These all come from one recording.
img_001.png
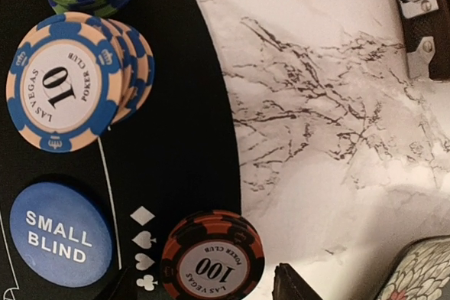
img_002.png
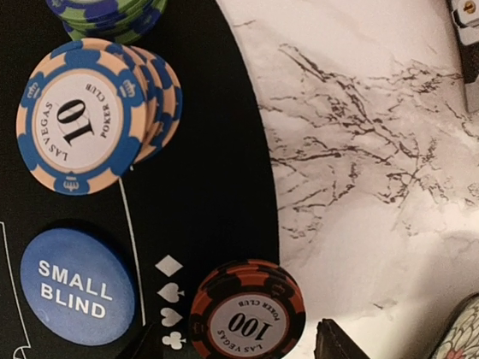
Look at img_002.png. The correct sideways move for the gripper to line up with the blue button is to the left.
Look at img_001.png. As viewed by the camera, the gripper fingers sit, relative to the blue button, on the right.
